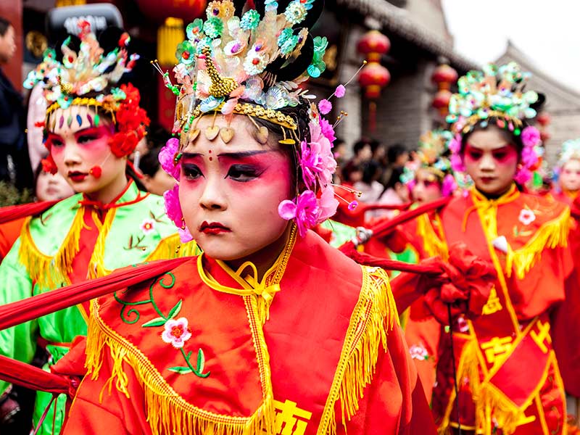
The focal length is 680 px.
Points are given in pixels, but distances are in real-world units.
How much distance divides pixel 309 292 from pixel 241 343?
263 millimetres

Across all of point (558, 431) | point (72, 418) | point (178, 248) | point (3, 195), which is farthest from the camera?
point (3, 195)

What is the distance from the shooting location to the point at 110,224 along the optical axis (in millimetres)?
3075

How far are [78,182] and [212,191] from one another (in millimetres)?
1310

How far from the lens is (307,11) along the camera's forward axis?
202 centimetres

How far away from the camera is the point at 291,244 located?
2.13 metres

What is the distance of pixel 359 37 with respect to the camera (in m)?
11.1

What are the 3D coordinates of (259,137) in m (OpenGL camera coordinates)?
(-0.09, 0.23, -1.94)

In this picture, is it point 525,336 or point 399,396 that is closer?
point 399,396

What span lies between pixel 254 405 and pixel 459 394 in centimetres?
210

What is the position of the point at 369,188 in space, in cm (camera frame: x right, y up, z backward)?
(96, 35, -820)

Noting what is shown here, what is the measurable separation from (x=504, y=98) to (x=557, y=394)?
1.70m

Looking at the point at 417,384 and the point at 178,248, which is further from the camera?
the point at 178,248

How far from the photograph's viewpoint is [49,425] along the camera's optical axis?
258 centimetres

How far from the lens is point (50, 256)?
9.52 ft

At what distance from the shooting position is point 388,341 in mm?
2164

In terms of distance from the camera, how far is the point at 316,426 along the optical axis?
1.92 meters

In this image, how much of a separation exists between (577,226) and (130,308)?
3.07m

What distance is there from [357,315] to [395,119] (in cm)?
1285

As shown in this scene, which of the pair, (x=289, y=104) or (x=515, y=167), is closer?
(x=289, y=104)

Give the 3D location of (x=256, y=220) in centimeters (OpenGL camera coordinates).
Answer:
(-9, -1, -192)

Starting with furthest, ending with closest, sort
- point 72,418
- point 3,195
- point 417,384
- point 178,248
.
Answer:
point 3,195 → point 178,248 → point 417,384 → point 72,418

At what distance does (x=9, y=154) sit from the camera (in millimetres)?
5222
